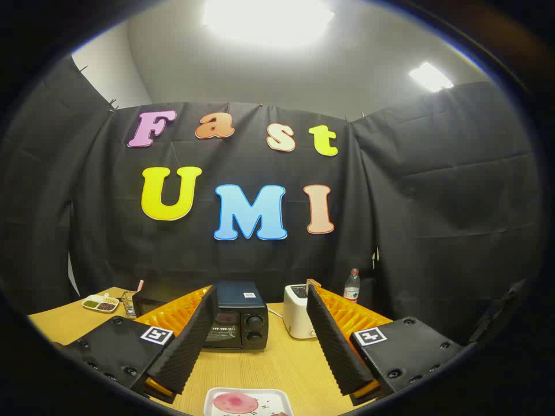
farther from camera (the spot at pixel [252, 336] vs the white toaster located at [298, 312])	white toaster located at [298, 312]
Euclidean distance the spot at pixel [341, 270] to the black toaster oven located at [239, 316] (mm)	703
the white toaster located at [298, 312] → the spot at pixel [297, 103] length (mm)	1597
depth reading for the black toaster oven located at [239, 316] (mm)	349
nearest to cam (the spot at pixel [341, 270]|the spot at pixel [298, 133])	spot at pixel [341, 270]
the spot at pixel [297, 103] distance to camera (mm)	1315
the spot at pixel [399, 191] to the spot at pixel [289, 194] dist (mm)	558
